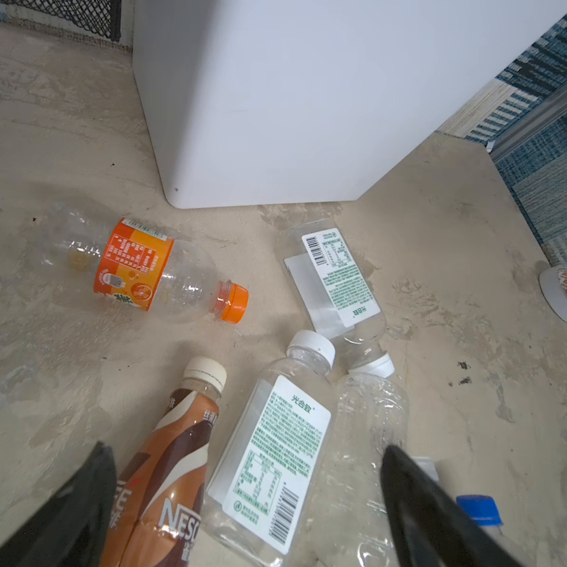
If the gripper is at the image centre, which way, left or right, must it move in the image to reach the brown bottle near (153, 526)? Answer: left
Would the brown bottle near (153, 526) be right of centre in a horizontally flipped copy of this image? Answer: yes
